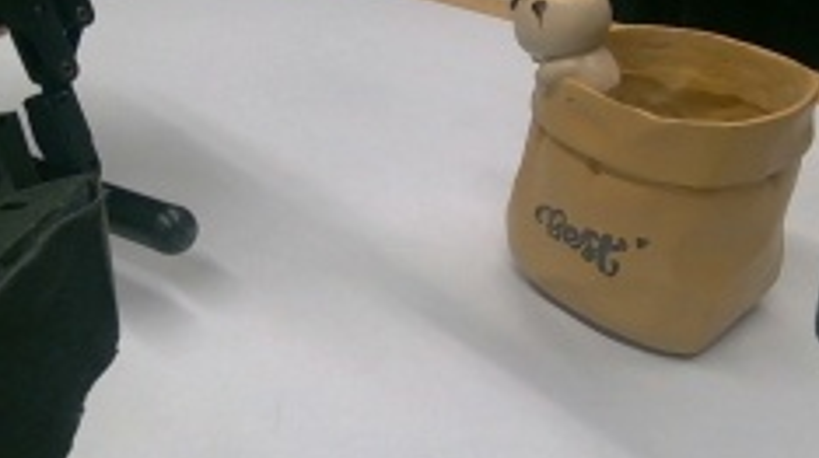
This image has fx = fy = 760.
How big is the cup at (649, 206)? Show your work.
Real size ≈ 10.0 cm
Edges: (618, 338), (692, 32)
Apparent size = √((692 - 618)² + (338 - 32)²) = 315 px
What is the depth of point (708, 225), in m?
0.201
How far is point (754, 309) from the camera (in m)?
0.242
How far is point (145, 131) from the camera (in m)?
0.380
